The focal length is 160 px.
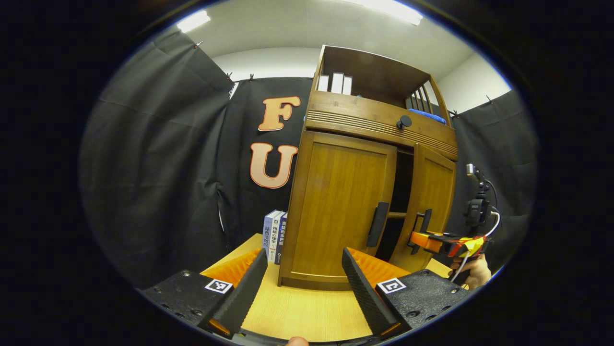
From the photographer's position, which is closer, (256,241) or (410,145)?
(410,145)

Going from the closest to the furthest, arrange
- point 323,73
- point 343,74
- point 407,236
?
point 407,236, point 343,74, point 323,73

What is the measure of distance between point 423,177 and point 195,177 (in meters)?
1.003

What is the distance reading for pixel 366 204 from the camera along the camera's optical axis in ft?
1.243

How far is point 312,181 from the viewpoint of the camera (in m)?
0.385

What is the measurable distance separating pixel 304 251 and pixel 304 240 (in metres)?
0.041

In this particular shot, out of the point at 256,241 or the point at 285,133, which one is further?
the point at 285,133

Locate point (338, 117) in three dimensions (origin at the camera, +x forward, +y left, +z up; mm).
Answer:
(383, -89, 178)

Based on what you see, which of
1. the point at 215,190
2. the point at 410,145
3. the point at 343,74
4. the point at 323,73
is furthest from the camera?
the point at 215,190

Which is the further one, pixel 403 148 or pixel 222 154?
pixel 222 154

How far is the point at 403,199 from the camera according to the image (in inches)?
14.78

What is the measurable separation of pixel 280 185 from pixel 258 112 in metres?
0.597

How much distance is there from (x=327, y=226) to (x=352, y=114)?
35.1 cm

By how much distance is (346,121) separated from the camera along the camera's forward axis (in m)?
0.381

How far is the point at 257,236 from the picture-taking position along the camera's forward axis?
2.763ft

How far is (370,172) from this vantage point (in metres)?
0.381

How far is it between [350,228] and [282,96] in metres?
1.024

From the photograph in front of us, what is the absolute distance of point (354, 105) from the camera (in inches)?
15.12

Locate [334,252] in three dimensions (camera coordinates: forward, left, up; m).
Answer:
(0.380, -0.081, -0.248)

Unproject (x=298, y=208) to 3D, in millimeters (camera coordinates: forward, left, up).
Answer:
(384, 19, -96)

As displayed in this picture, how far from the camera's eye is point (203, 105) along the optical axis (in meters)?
0.681

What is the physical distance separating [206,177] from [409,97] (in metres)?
1.366

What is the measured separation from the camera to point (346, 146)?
0.381m
